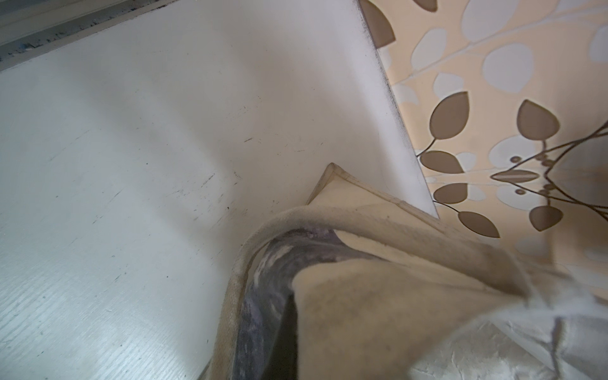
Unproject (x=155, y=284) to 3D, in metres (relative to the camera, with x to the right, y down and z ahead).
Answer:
(-0.147, 0.088, 0.211)

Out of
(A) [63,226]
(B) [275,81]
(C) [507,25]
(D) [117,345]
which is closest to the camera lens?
(A) [63,226]

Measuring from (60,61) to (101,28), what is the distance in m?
0.044

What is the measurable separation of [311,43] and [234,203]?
0.261 meters

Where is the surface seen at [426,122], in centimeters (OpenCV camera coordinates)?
(29.3, -15.1, 50.6)

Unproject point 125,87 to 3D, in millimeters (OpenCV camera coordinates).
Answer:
(-166, -89, 196)

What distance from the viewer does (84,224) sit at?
180mm

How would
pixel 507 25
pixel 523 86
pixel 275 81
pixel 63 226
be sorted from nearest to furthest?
1. pixel 63 226
2. pixel 275 81
3. pixel 507 25
4. pixel 523 86

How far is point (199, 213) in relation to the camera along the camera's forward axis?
234mm

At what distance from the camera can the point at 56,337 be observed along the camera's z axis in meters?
0.171

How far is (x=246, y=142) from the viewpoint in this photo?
0.877 ft

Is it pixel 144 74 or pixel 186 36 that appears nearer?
pixel 144 74

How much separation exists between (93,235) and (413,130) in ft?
2.002

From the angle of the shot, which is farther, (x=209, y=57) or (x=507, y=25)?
(x=507, y=25)

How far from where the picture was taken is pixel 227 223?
253 millimetres

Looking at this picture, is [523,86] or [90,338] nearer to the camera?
[90,338]

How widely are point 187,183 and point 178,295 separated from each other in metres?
0.111

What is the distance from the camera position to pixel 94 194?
7.24 inches

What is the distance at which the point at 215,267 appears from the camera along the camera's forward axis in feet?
0.804

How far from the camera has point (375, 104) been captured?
43.5 cm

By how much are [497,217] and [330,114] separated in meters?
0.543

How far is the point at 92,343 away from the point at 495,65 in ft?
2.113

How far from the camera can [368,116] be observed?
1.382 ft
